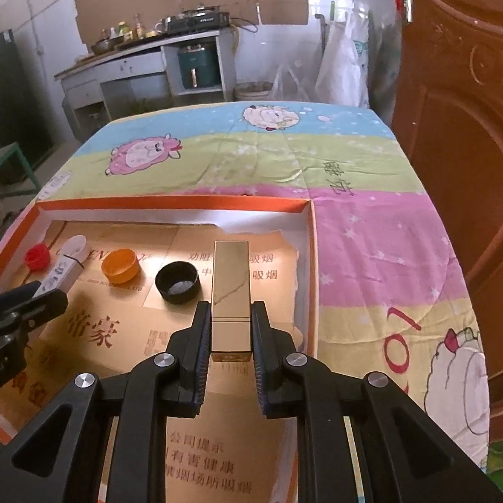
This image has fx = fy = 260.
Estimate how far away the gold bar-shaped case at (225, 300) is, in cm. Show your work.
True span ≈ 1.7 cm
Opposite edges: (212, 300), (250, 300)
Span in the image = 250 - 212 = 38 px
Depth = focal length · true span / span in the image = 260 · 1.7 / 38 = 11.6 cm
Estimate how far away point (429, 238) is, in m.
0.19
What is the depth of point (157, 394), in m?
0.06
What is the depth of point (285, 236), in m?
0.20
